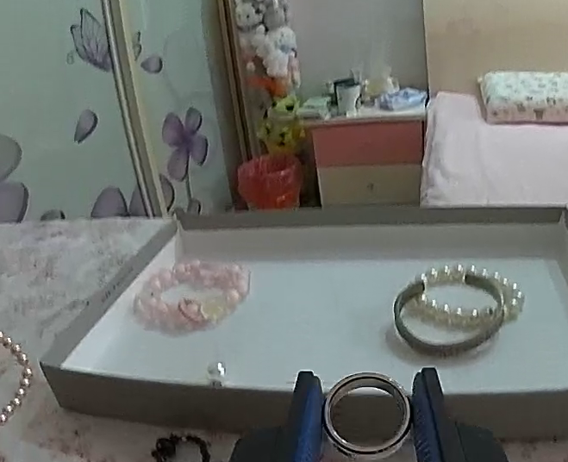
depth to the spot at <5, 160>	1172 mm
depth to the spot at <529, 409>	207 mm
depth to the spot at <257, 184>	2108 mm
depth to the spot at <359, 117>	1985 mm
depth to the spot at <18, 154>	1213 mm
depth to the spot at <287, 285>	384 mm
